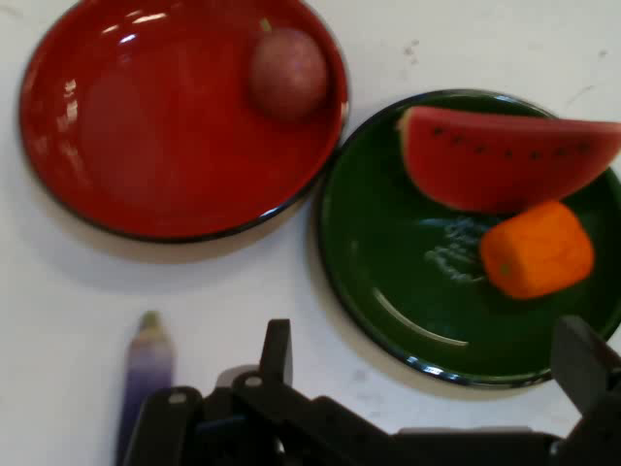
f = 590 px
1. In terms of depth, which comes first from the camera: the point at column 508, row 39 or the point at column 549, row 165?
the point at column 549, row 165
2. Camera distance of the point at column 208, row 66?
~48.1 cm
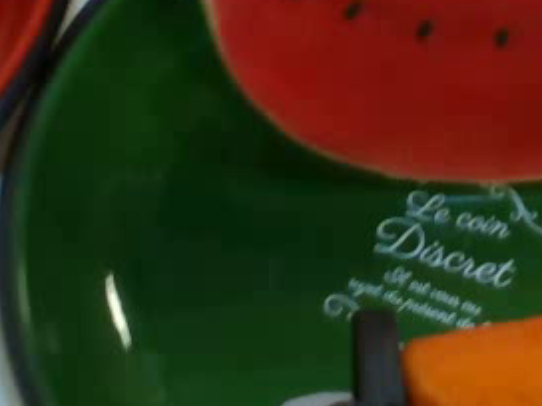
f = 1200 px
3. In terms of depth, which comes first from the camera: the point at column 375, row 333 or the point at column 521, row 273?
the point at column 375, row 333
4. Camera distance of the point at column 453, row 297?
~32.9 cm
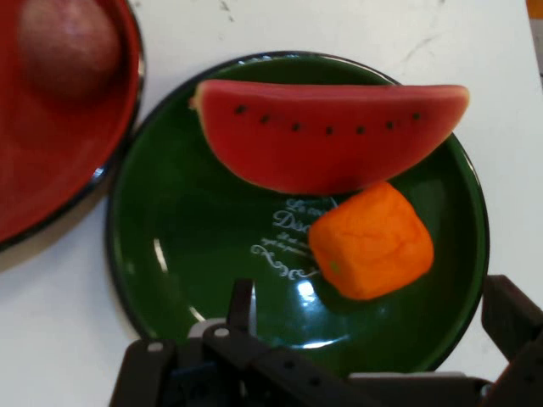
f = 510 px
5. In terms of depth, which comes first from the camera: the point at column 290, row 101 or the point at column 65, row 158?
the point at column 290, row 101
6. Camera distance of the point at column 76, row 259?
~31.0 cm
